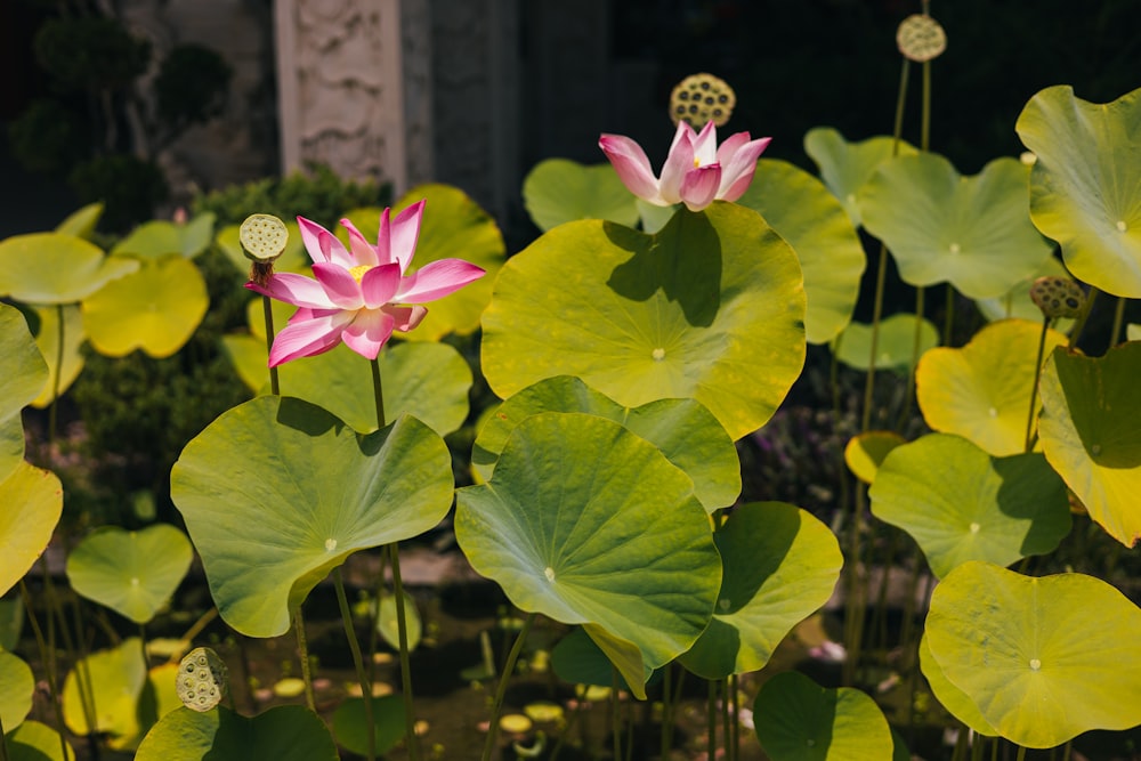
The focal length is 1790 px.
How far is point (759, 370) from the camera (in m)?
1.936
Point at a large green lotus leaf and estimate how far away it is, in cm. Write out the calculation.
Location: (654, 315)
Opposite edges: (485, 313), (802, 315)
Apparent span = √((802 − 485)² + (315 − 313)²) = 317 px
Real span ≈ 35.0 cm
Depth = focal length × real span / apparent span = 1790 × 35.0 / 317 = 197.6 cm
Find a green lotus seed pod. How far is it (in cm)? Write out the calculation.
Location: (702, 100)
Opposite edges: (670, 104), (736, 98)
Apparent span = √((736 − 670)² + (104 − 98)²) = 66 px
Real span ≈ 8.1 cm
Depth = focal length × real span / apparent span = 1790 × 8.1 / 66 = 219.7 cm
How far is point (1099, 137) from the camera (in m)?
1.974
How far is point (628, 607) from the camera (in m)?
1.716
